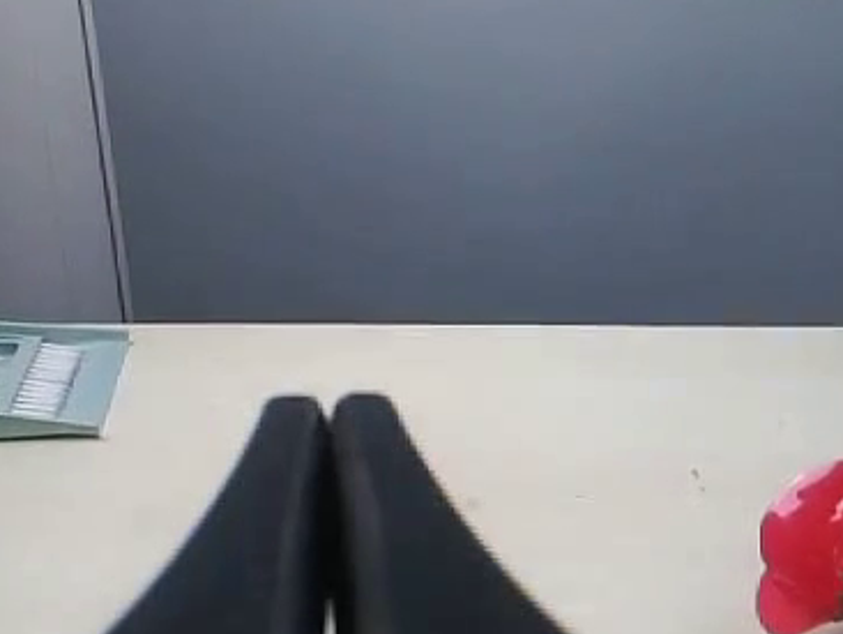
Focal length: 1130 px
How far must I push the gripper forward so the fingertips line up with the glossy red flower at (825, 542)? Answer in inches.
about 8.5 inches
Please say whether the glossy red flower at (825, 542) lies to the right of the robot's hand.
yes
In the wrist-mounted camera's picture, how far above or below the tool's aim does the glossy red flower at (825, 542) appear? Answer in inches.
down 7.0 inches
